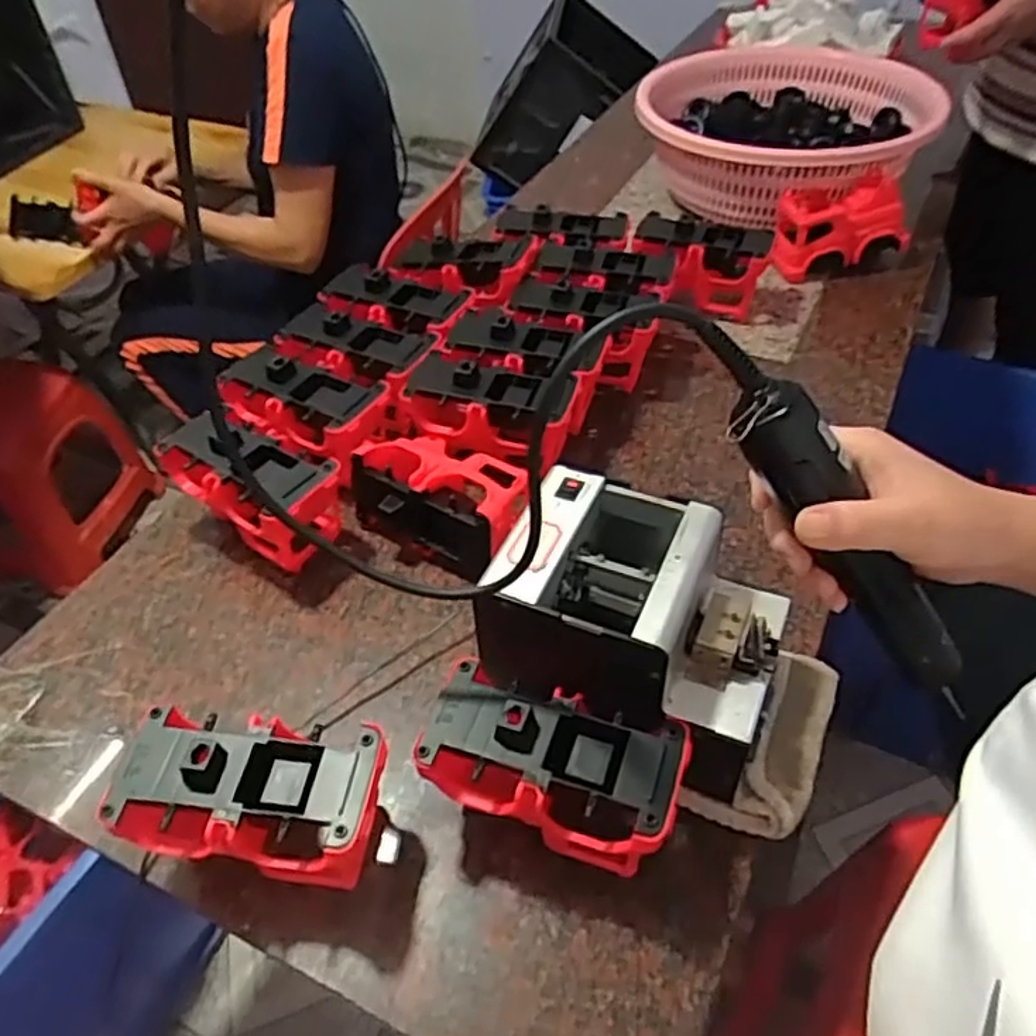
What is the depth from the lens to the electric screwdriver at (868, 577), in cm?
40.5
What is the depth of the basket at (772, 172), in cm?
110.2
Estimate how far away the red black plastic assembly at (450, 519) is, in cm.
70.2
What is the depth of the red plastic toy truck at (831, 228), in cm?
100.1
